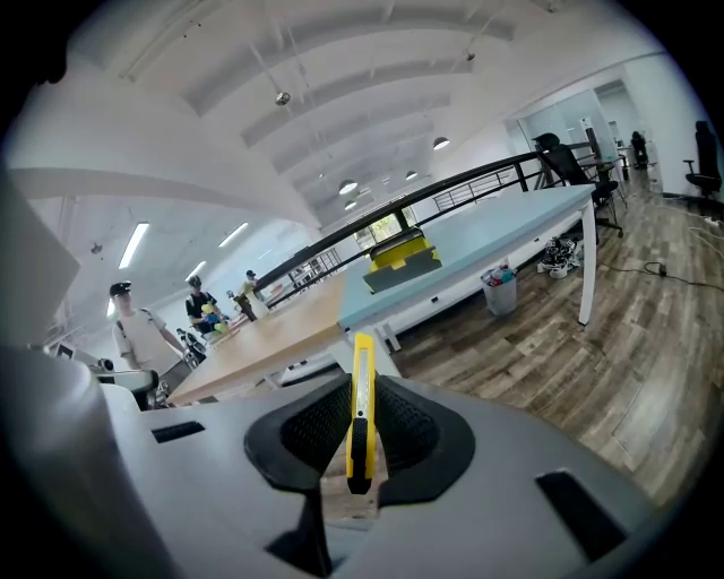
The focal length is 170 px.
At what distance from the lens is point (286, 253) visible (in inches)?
205.83

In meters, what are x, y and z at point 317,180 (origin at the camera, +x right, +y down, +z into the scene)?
(-1.418, -3.461, 4.674)

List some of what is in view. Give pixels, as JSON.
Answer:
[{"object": "utility knife", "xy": [362, 374]}]

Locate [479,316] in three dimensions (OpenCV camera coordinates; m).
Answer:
(0.888, 0.188, 1.156)

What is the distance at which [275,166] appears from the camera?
11.004 ft

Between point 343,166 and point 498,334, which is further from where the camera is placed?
point 343,166

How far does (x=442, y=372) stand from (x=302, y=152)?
4991 millimetres

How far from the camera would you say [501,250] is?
0.368 meters

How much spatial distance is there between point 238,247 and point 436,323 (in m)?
6.007

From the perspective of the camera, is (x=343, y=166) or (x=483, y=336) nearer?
(x=483, y=336)

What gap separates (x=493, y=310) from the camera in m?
1.066

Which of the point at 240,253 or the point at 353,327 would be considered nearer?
the point at 353,327

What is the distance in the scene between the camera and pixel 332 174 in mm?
4722

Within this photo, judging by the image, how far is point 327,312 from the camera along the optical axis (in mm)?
508

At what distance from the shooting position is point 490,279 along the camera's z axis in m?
1.054

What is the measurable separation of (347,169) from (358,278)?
5663mm

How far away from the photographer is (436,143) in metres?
3.666

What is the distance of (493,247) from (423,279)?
20.9 centimetres
